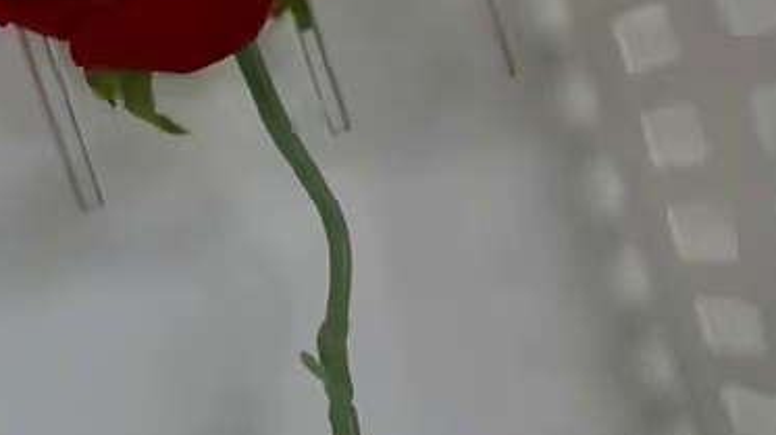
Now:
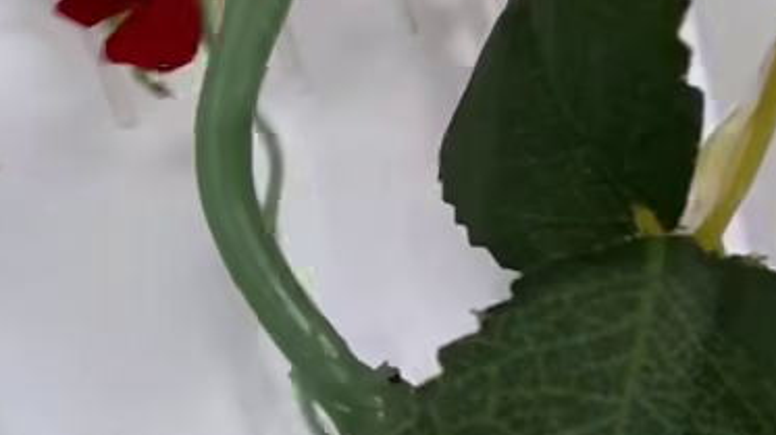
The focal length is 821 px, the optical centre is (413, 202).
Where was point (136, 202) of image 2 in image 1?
[101, 322]
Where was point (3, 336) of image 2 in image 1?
out of view
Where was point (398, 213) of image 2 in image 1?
[490, 332]
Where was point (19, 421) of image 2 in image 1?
out of view
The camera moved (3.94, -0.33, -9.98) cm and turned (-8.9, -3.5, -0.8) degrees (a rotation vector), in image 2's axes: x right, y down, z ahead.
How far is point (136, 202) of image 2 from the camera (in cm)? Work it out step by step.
In image 1: (101, 322)
Lens distortion: small
With the camera's turn undone = (101, 322) rotated by (8.9, 3.5, 0.8) degrees = (159, 189)
Parallax in x = 159 - 136 = 23 px
Pixels from centre = 159 - 413 = -254 px
Depth = (focal length * move right - pixels from centre * move ahead) / parallax = (821 * 3.94 - (-254) * (-9.98)) / 23 = (3234.74 - 2534.92) / 23 = 699.82 / 23 = 30.4 cm
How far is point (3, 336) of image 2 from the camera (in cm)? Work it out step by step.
In image 1: out of view, so can't triangulate
Estimated depth ≈ 29.1 cm
